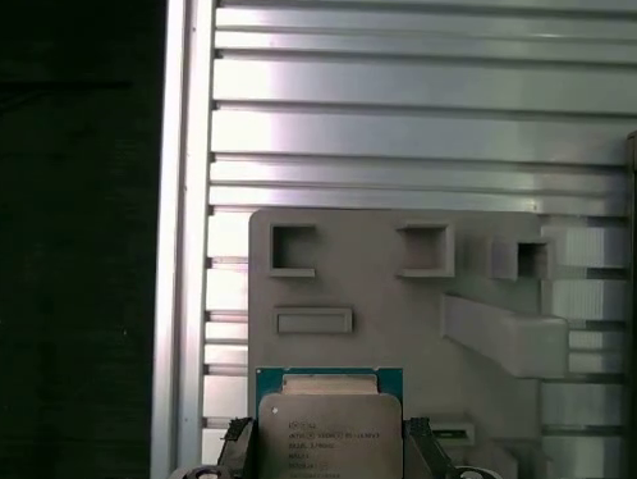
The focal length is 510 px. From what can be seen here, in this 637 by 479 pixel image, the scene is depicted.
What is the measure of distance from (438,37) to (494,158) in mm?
102

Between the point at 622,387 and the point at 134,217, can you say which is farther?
the point at 134,217

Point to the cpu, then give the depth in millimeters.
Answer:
(329, 437), 150 millimeters

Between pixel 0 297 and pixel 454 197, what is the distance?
1190 mm

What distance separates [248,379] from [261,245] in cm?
10.0

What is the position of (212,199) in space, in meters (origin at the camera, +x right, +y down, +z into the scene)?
(-0.080, -0.031, 0.382)

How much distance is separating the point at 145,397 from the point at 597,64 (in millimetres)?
1135

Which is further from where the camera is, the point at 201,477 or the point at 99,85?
the point at 99,85

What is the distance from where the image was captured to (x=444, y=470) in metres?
0.123

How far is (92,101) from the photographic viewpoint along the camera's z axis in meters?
1.204

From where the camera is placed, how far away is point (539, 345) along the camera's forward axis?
0.790 ft

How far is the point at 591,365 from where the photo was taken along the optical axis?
39.1 cm

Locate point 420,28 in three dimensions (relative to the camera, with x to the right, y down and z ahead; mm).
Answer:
(78, -162, 391)

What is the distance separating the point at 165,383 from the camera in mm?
373

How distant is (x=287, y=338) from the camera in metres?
0.372

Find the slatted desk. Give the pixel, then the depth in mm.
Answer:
(402, 78), 389 mm

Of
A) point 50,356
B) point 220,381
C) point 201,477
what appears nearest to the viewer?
point 201,477

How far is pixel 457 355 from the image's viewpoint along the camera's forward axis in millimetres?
379

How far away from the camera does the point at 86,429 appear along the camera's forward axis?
118.1cm

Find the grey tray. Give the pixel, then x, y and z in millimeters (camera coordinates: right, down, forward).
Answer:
(376, 283), at (43, 33, 377)
